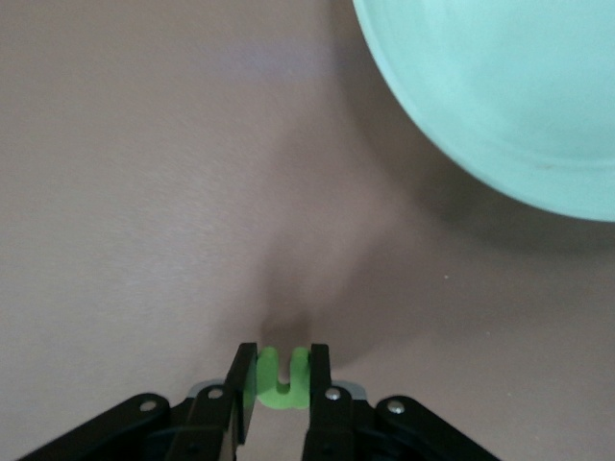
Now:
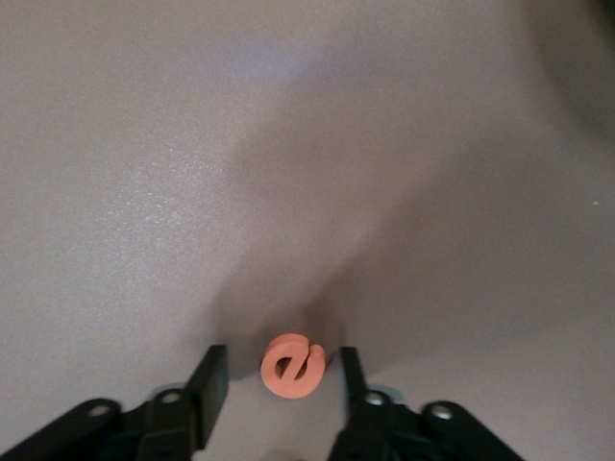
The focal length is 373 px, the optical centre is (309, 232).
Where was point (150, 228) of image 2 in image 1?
[58, 325]
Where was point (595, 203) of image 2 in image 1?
[444, 277]
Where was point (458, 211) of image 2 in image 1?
[320, 294]
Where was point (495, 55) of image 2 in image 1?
[331, 157]
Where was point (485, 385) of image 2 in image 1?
hidden
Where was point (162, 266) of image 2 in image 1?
[72, 356]
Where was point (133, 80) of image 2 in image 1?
[28, 205]
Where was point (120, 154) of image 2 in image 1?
[26, 266]
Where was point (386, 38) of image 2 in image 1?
[234, 152]
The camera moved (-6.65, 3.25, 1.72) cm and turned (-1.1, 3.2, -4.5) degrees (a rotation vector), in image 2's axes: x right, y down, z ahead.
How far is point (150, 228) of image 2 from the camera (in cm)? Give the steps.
Match in image 1: (58, 325)
Lens distortion: small
Corrected for the turn = (58, 325) rotated by (1.1, -3.2, 4.5) degrees = (21, 300)
Parallax in x = 21 - 150 = -129 px
Pixels from centre = 21 - 309 = -288 px
Depth = (focal length * move right - pixels from centre * move ahead) / parallax = (373 * (-6.65) - (-288) * 1.72) / (-129) = (-2480.45 - (-495.36)) / (-129) = -1985.09 / (-129) = 15.4 cm
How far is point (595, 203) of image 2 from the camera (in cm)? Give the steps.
Match in image 1: (444, 277)
Lens distortion: small
Corrected for the turn = (444, 277) rotated by (1.1, -3.2, 4.5) degrees = (417, 278)
Parallax in x = 417 - 595 = -178 px
Pixels from centre = 417 - 309 = 108 px
Depth = (focal length * move right - pixels from centre * move ahead) / parallax = (373 * (-6.65) - 108 * 1.72) / (-178) = (-2480.45 - 185.76) / (-178) = -2666.21 / (-178) = 15.0 cm
